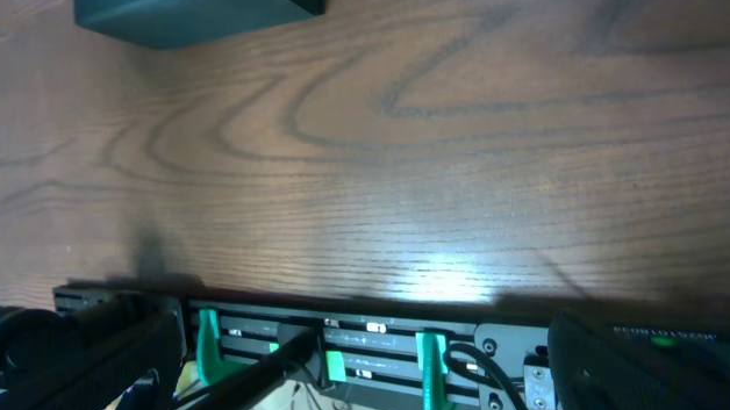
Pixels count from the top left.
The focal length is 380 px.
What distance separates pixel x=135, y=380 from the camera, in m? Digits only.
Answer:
0.08
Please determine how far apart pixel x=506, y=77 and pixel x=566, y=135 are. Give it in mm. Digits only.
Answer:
54
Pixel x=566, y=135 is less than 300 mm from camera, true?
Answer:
Yes.
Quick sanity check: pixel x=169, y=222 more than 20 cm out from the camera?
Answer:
Yes.
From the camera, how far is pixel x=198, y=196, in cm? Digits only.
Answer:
40
